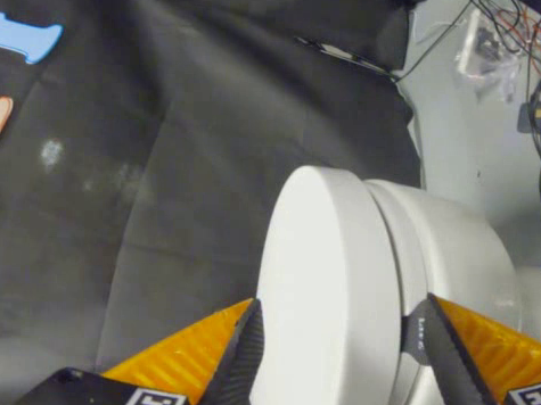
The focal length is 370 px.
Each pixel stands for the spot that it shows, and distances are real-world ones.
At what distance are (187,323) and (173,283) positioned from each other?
8.9 cm

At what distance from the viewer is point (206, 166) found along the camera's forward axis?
800mm

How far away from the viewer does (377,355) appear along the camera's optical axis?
6.58 inches

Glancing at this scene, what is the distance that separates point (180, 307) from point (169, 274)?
0.074 meters

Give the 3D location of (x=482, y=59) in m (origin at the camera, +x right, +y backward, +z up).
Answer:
(0.425, -0.620, 0.333)

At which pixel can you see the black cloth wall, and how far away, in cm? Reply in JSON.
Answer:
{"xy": [157, 124], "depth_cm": 79.6}

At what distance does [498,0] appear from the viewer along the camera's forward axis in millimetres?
586

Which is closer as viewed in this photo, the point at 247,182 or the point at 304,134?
the point at 247,182

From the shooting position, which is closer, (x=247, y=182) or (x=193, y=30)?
(x=247, y=182)

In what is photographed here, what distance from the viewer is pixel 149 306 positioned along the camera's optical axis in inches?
25.58

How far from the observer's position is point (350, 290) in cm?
18.2

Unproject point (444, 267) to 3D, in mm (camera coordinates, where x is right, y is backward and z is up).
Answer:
(95, -191, -45)

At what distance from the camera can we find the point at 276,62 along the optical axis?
95.9cm

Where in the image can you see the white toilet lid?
[322,306]

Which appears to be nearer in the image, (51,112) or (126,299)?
(126,299)

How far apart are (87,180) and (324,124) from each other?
0.590 metres

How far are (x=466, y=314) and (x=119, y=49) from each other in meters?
0.976

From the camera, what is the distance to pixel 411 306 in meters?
0.182

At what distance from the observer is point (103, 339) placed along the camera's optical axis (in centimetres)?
59.5
